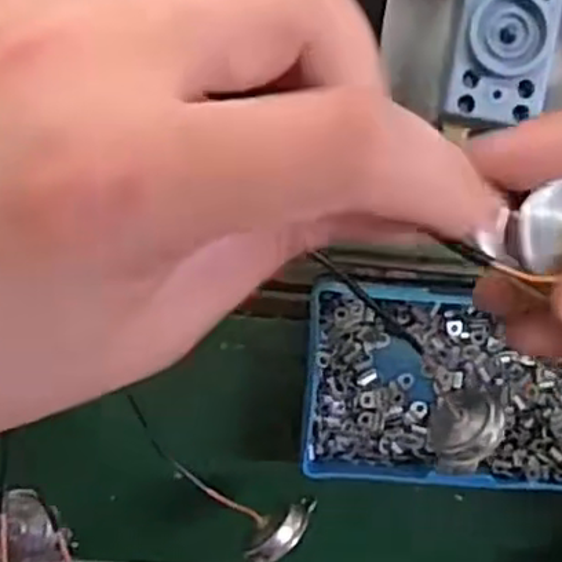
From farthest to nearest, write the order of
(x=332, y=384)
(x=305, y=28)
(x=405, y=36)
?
1. (x=332, y=384)
2. (x=405, y=36)
3. (x=305, y=28)

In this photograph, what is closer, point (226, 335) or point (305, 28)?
point (305, 28)

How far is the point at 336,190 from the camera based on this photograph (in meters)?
0.13

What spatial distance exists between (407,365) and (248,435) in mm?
68

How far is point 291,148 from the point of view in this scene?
127 mm

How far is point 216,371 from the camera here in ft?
1.06

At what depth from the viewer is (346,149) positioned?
12.9 cm

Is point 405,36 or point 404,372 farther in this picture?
point 404,372

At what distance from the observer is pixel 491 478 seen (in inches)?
11.62

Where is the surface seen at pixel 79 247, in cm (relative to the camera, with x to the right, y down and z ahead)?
(-3.1, -0.5, 13.5)

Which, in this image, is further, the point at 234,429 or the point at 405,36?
the point at 234,429

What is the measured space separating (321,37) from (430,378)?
0.18 m

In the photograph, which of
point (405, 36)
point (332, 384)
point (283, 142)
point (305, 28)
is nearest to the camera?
point (283, 142)

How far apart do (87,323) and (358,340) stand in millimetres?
170

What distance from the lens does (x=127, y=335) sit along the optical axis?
156 mm

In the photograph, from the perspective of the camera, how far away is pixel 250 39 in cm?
14.3

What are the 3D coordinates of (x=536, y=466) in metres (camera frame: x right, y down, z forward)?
(0.093, 0.068, 0.298)

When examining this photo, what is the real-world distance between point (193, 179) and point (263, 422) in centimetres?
20.9

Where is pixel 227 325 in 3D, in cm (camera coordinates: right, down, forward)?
(-2.0, 1.7, 32.3)

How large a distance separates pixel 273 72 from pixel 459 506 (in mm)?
224

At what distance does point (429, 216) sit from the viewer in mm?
152

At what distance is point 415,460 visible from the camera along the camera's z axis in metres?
0.31
